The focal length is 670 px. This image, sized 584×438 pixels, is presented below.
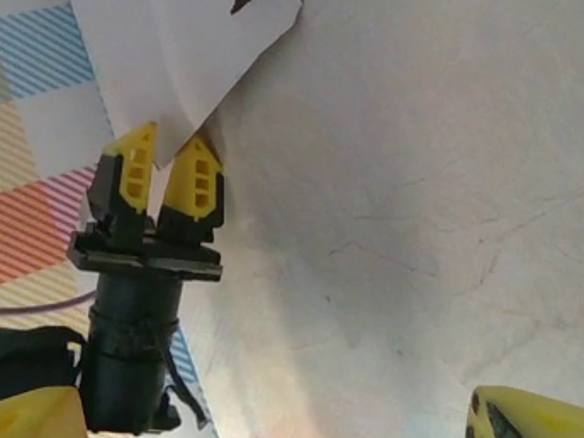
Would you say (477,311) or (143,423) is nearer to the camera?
(477,311)

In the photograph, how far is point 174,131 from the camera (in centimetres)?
45.6

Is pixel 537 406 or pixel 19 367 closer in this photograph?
pixel 537 406

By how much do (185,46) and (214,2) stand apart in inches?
2.16

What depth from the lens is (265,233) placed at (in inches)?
16.98

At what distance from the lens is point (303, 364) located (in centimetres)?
45.0

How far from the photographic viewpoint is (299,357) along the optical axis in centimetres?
44.9

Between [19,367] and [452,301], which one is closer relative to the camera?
[452,301]

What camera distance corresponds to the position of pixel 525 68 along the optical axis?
21.7 cm

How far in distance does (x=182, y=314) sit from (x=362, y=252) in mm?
352

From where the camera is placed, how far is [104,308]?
0.416 m

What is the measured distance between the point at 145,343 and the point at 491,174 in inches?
10.07

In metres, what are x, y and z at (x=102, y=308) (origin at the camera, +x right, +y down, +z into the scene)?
(-0.118, 0.055, 0.417)

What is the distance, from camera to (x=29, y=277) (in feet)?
2.187

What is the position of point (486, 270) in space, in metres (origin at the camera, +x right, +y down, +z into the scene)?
(0.076, 0.020, 0.267)

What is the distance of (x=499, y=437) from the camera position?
8.3cm

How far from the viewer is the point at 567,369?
24.9 cm

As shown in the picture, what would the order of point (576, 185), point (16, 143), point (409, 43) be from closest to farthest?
point (576, 185) → point (409, 43) → point (16, 143)

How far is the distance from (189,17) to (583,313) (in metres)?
0.245

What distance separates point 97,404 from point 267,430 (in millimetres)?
181

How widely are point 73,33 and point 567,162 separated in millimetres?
606

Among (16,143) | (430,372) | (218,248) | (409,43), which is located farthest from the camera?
(16,143)

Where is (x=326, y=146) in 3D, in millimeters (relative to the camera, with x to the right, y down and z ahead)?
(17, -37, 335)
